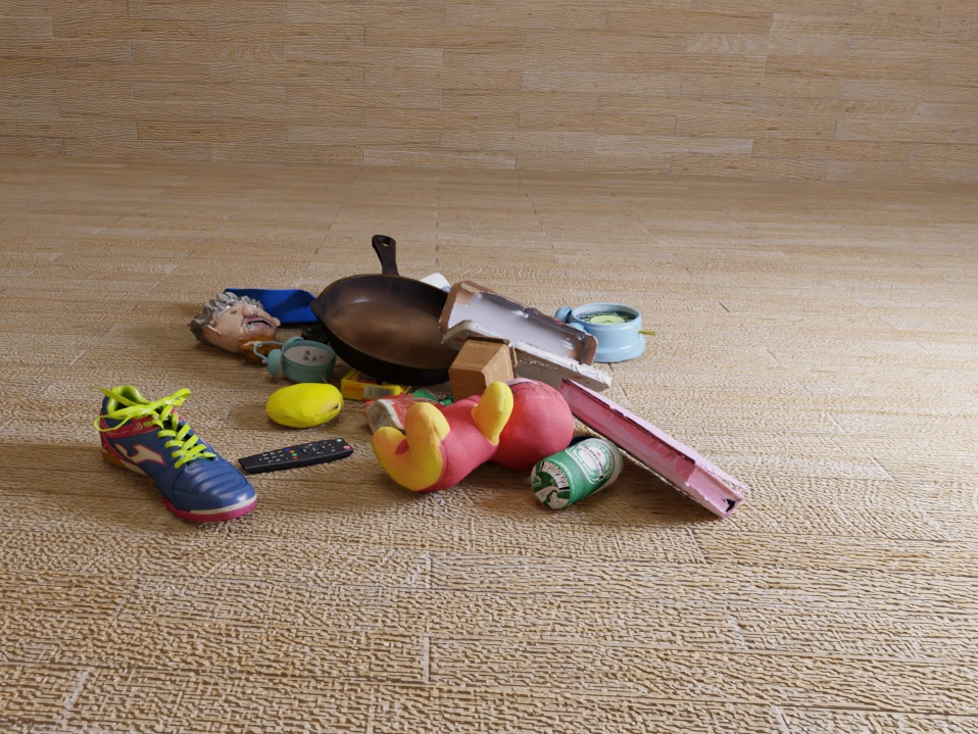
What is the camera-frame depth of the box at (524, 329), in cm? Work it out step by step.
Edges: (443, 308), (611, 378)
Real span across the line of sight ~ 23.0 cm
Span in pixels = sqrt((611 - 443)**2 + (378 - 308)**2) = 182 px
Focal length ~ 940 px
Depth = focal length * real span / span in pixels = 940 * 23.0 / 182 = 118.8 cm
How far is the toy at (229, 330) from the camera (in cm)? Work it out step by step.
Edges: (194, 316), (278, 345)
Real span across the line of sight ~ 12.8 cm
Span in pixels = sqrt((278 - 194)**2 + (345 - 316)**2) = 89 px
Depth = focal length * real span / span in pixels = 940 * 12.8 / 89 = 135.2 cm
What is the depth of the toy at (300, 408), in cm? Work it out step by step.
Edges: (265, 405), (342, 405)
Real span across the line of sight ~ 9.3 cm
Span in pixels = 342 - 265 = 77 px
Depth = focal length * real span / span in pixels = 940 * 9.3 / 77 = 113.5 cm
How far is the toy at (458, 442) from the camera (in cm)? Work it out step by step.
Edges: (376, 459), (571, 412)
Real span across the line of sight ~ 21.0 cm
Span in pixels = sqrt((571 - 376)**2 + (459 - 412)**2) = 201 px
Depth = focal length * real span / span in pixels = 940 * 21.0 / 201 = 98.2 cm
